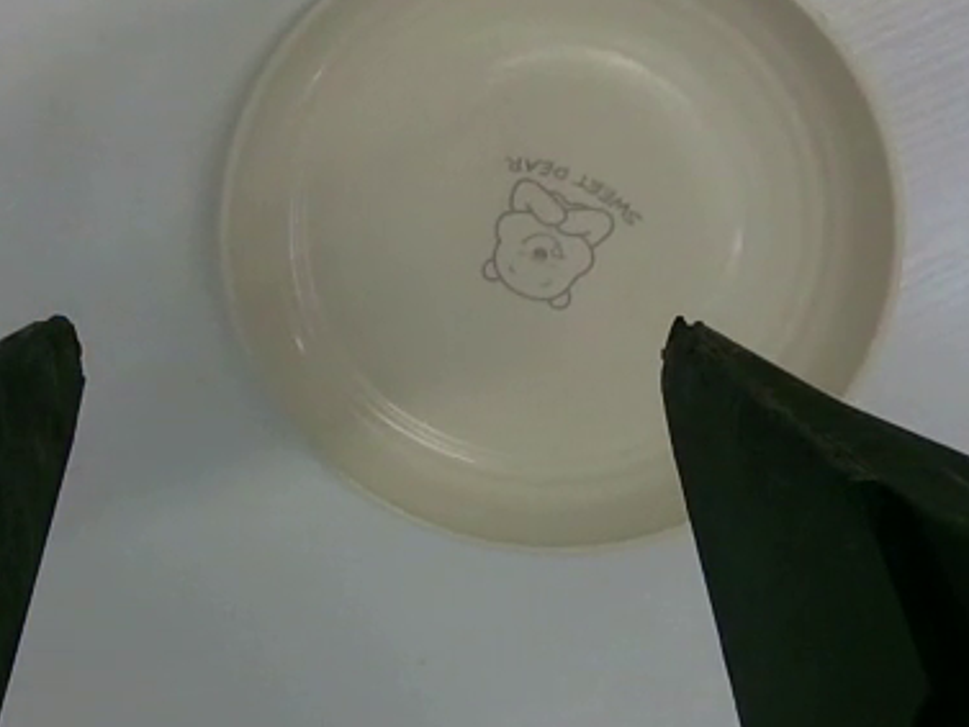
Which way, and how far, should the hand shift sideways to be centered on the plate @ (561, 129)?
right: 5 centimetres

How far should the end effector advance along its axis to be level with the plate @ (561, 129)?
approx. 14 centimetres

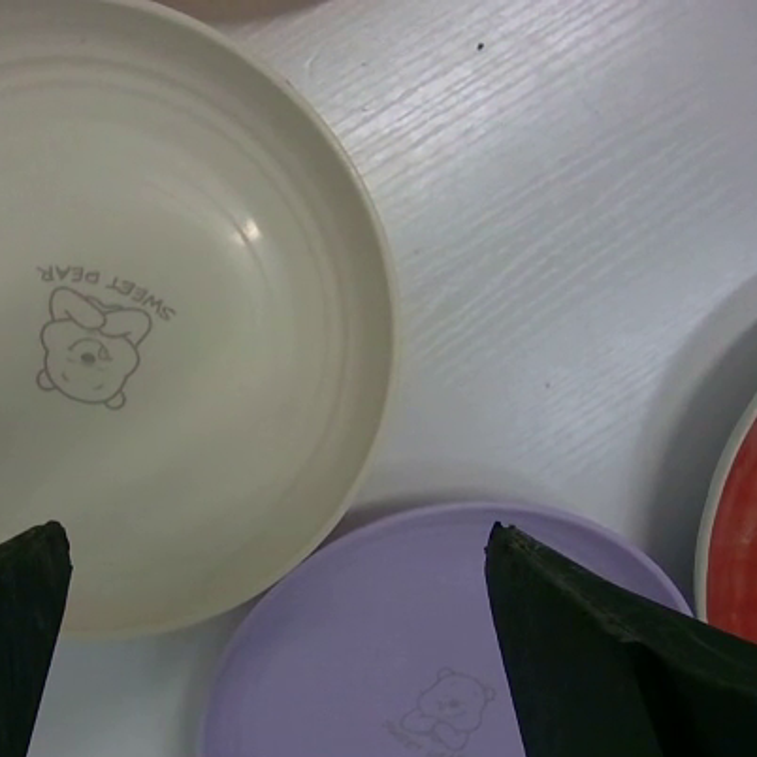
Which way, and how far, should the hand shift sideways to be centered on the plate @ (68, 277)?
left: 7 centimetres

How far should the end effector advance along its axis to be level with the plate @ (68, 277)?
approx. 12 centimetres

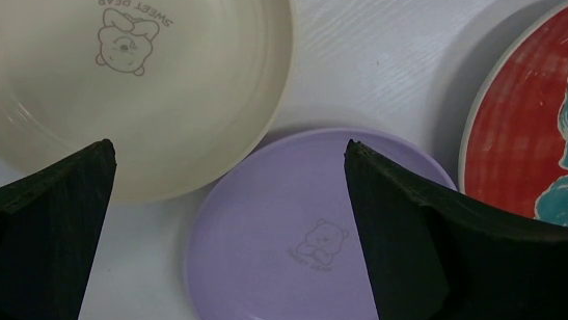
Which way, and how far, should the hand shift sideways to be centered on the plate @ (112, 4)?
left: 7 centimetres

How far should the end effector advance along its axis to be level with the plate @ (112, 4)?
approx. 12 centimetres

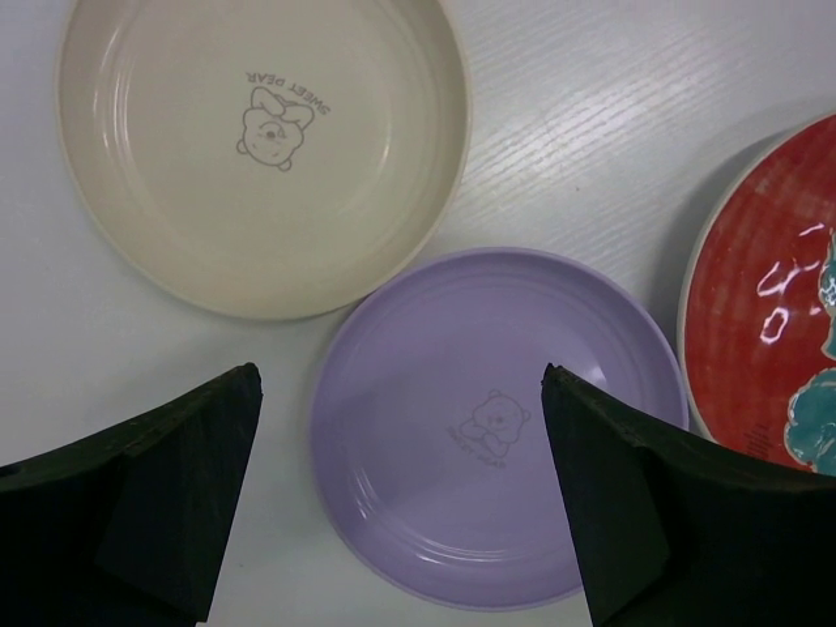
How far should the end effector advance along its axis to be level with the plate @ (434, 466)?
approx. 4 centimetres

